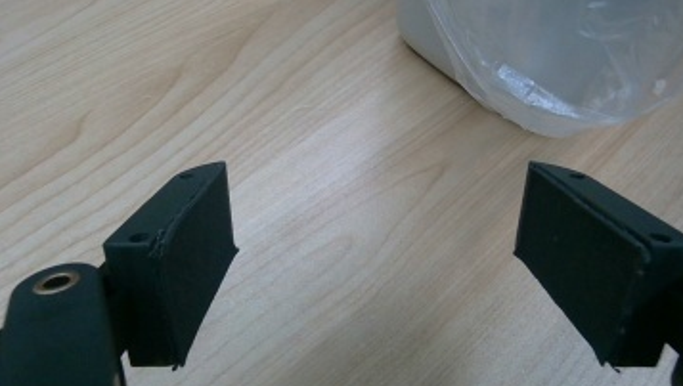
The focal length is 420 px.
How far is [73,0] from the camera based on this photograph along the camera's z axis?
24.9 centimetres

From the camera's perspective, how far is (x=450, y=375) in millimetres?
123

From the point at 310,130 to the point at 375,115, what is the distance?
29 mm

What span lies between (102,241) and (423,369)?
0.403ft

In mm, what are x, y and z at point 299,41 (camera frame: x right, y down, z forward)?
(-22, -78, 212)

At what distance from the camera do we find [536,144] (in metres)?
0.17

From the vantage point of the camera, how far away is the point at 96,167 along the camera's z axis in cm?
17.5

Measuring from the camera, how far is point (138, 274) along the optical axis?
71 millimetres

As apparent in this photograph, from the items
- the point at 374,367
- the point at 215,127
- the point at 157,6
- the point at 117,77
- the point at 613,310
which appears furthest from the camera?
the point at 157,6

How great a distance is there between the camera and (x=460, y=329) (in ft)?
0.42

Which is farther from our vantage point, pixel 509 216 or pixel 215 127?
pixel 215 127

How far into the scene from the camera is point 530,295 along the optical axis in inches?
5.28

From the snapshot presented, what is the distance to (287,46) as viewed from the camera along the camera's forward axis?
210 mm

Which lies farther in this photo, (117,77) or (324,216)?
(117,77)

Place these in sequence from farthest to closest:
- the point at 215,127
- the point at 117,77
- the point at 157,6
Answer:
the point at 157,6 → the point at 117,77 → the point at 215,127

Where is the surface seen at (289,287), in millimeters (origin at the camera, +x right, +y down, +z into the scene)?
(-17, 32, 141)

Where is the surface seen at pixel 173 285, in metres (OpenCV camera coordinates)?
(-0.030, 0.017, 0.075)

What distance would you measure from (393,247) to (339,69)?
96 millimetres

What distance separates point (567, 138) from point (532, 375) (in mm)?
95

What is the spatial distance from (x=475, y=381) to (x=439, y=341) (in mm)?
15

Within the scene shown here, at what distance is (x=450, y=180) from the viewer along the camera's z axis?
0.16m

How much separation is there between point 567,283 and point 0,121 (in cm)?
24.0

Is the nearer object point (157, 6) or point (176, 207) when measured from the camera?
point (176, 207)
